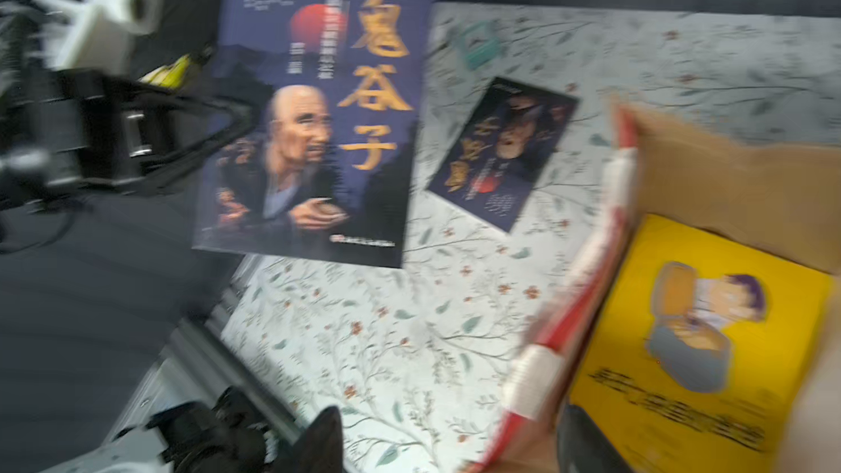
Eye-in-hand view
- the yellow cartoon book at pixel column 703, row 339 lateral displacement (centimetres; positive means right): 21.0
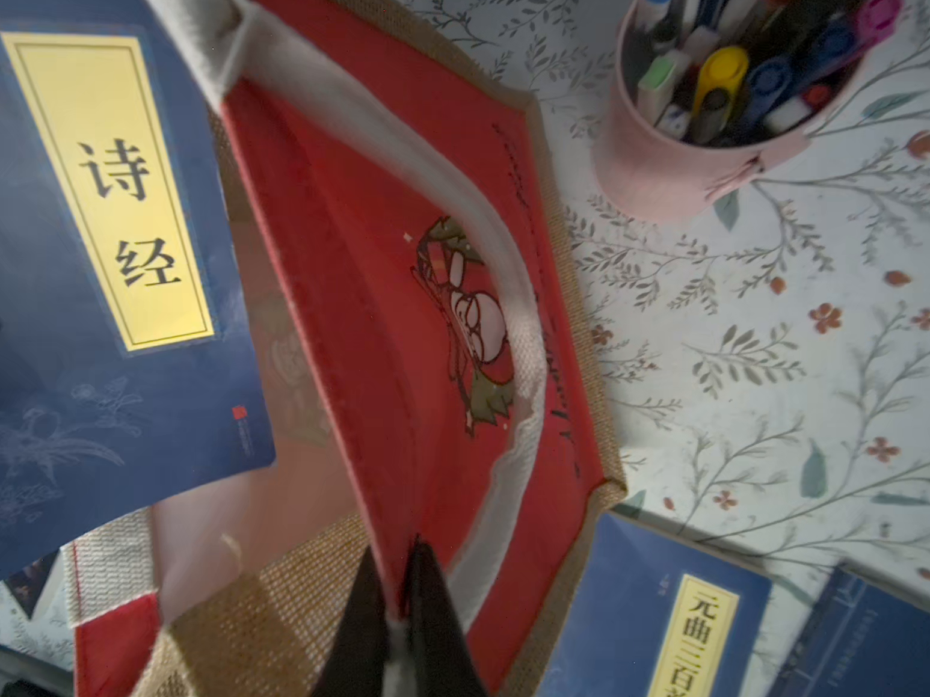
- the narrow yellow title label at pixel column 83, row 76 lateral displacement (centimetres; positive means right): -8.3
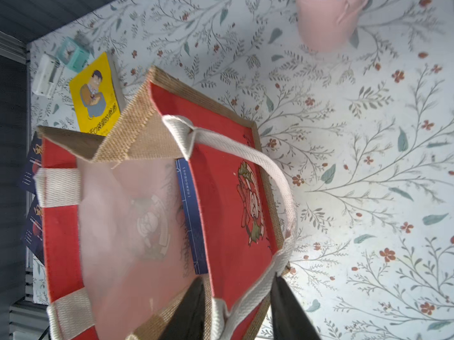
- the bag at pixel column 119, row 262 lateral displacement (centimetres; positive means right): -15.8
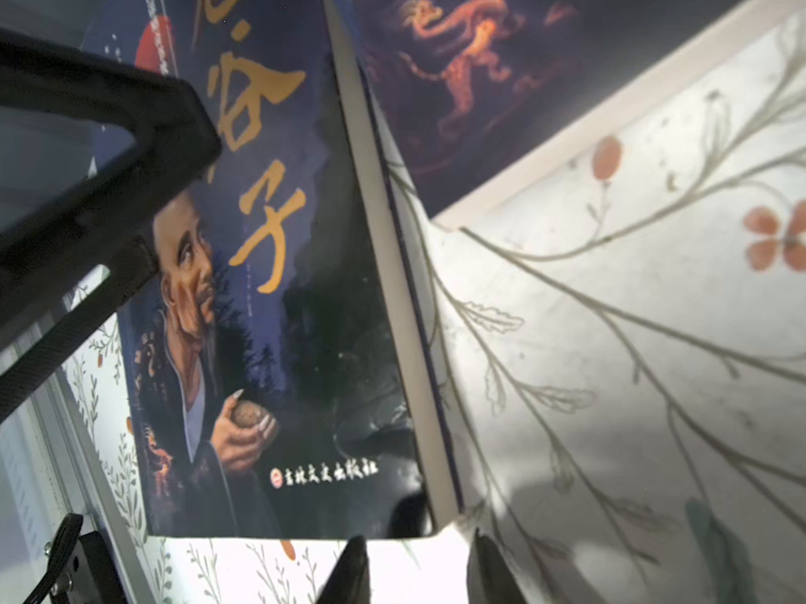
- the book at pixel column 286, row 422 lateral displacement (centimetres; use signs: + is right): -3.9
